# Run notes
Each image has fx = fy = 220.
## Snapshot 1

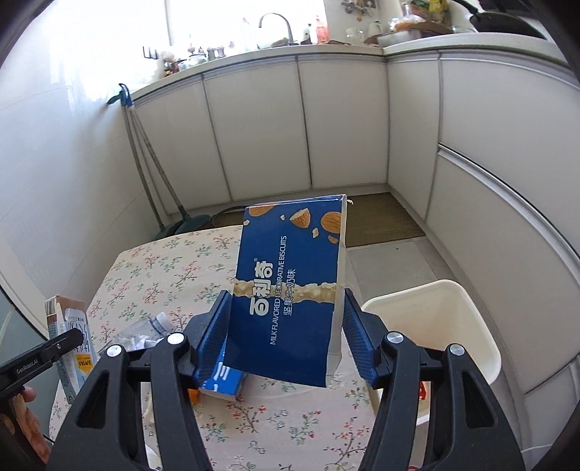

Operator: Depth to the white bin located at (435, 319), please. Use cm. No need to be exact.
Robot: 38
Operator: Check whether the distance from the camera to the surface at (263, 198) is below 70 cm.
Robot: no
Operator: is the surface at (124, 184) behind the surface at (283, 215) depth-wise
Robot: yes
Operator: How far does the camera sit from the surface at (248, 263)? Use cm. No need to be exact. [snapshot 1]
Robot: 12
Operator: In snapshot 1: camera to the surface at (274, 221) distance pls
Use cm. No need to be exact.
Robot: 12
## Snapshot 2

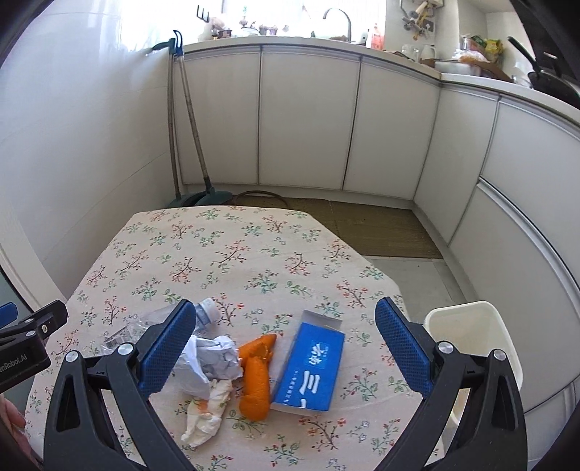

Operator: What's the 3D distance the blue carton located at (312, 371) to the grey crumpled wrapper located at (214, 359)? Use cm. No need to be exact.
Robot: 11
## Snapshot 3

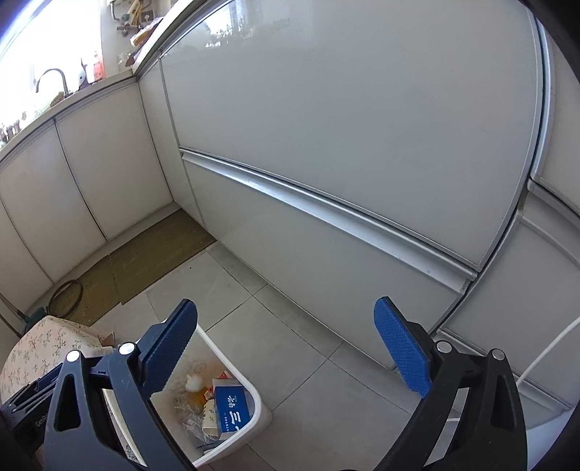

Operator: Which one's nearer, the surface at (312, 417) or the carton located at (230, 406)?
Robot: carton located at (230, 406)
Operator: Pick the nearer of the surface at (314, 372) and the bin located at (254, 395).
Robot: bin located at (254, 395)
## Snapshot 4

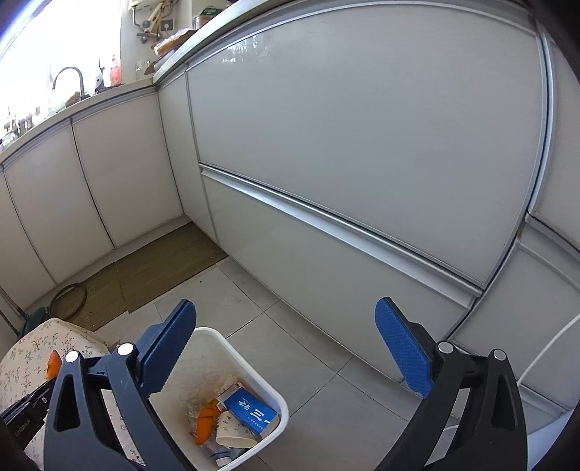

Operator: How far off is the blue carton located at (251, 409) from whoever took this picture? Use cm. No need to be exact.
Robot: 34
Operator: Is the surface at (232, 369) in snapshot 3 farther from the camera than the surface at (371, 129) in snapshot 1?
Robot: no
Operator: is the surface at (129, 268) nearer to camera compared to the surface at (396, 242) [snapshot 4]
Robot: no
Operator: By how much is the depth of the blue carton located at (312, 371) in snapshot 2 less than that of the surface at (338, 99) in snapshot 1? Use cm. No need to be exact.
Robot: 61
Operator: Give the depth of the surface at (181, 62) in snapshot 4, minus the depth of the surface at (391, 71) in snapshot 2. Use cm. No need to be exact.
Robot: -22
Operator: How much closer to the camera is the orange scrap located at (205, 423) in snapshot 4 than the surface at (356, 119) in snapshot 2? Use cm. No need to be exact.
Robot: 49
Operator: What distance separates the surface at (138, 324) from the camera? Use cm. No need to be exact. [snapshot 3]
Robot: 60
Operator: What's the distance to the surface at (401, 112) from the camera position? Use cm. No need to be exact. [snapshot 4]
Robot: 19
